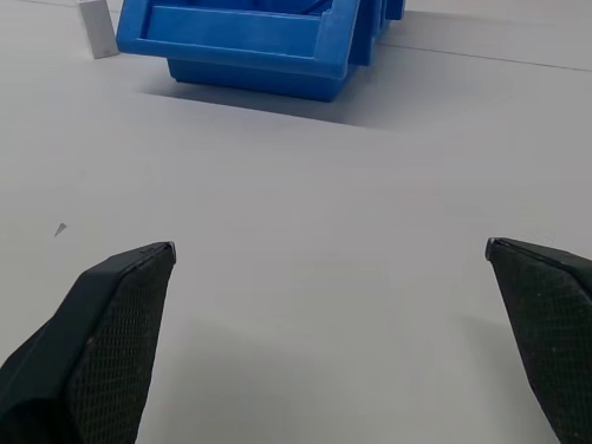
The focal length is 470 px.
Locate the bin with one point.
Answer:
(268, 1)

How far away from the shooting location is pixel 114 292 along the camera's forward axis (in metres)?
0.07

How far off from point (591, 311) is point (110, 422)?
73 millimetres

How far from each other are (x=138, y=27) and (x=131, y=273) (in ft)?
0.67

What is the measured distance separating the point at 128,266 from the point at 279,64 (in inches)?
6.67

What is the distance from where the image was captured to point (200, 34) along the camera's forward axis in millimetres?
235

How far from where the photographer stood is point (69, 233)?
17.3cm

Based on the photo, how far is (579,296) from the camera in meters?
0.07

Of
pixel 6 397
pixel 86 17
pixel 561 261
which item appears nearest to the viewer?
pixel 6 397

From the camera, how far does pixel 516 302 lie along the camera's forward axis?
9.4 centimetres

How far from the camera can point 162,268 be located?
0.10m

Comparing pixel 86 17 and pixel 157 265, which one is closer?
pixel 157 265

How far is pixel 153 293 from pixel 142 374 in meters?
0.02

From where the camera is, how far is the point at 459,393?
0.391ft

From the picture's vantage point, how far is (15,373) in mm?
58

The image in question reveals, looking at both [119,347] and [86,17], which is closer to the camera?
[119,347]

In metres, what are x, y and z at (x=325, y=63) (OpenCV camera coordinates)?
(0.014, -0.075, 0.219)

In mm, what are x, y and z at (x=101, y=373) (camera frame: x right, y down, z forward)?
(-27, 21, 64)
